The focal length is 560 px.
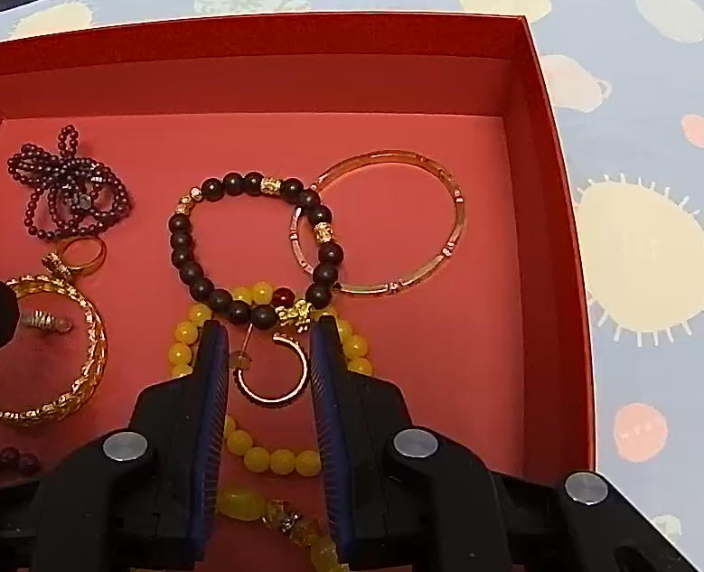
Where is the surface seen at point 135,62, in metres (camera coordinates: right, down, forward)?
(-0.085, -0.087, 0.197)

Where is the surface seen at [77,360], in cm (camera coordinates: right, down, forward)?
(-9.2, 2.8, 17.3)

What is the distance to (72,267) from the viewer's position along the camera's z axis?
187 mm

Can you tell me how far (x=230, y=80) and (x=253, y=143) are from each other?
0.086 ft

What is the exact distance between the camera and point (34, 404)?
0.543 ft

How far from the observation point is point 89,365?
0.547 ft

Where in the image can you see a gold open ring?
[273, 376]

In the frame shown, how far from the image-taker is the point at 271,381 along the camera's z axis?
169 mm

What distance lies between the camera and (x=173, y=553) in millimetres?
68

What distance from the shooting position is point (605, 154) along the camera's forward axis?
20.1 centimetres

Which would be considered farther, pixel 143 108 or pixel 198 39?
pixel 143 108

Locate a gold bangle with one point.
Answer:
[79,362]

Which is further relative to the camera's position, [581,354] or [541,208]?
[541,208]

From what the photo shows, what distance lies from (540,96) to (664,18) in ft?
0.534

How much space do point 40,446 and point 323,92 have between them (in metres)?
0.165

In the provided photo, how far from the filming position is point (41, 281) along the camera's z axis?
182mm

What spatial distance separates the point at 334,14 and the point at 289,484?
151 mm

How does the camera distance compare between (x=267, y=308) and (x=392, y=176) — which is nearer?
(x=267, y=308)

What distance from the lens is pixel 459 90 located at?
20.0cm

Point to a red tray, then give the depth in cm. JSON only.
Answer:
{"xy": [552, 173], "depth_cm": 14.6}
